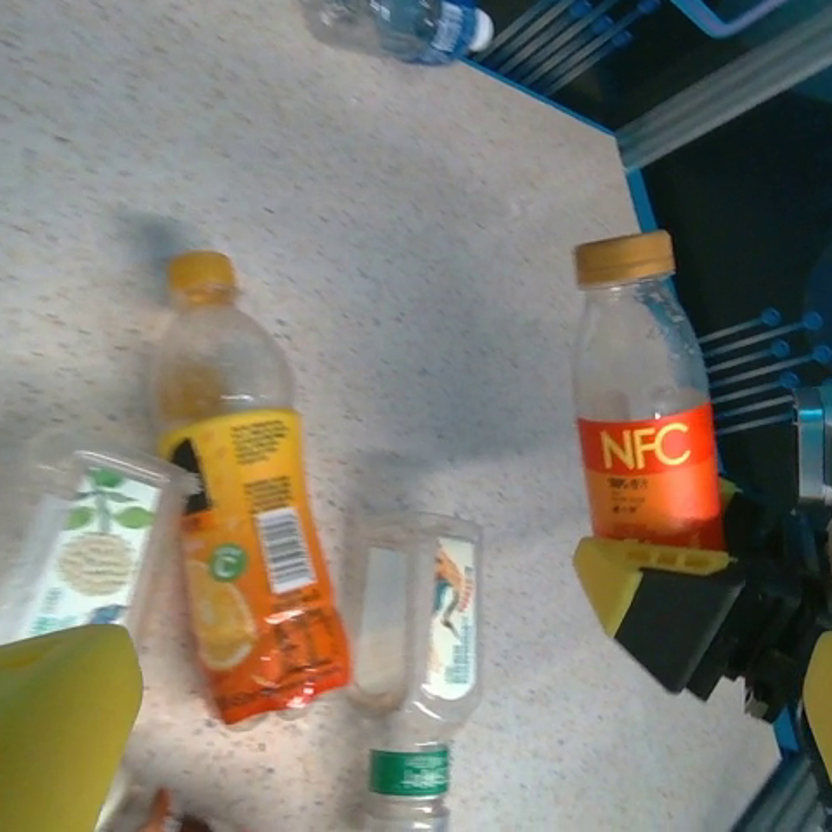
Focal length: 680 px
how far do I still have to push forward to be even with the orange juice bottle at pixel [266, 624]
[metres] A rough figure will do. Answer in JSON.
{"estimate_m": 0.13}
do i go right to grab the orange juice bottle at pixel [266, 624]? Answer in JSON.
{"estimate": false}
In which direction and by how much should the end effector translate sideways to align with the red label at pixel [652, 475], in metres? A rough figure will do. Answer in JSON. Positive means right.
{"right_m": 0.07}
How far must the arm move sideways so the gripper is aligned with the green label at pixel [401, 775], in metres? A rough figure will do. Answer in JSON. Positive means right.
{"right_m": -0.03}
